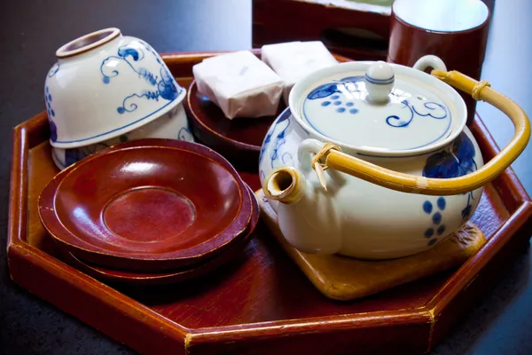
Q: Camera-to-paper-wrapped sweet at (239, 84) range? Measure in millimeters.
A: 698 millimetres
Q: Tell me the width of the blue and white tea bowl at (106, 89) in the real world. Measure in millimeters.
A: 87 millimetres
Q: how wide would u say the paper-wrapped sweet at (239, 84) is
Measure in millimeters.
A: 50 millimetres
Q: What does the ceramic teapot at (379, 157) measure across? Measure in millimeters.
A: 156 millimetres
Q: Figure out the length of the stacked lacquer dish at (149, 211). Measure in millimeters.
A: 142 millimetres
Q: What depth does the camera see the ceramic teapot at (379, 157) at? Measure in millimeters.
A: 546 millimetres
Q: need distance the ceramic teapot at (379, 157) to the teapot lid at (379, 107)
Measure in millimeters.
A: 41 millimetres
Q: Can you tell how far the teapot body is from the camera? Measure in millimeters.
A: 549 millimetres
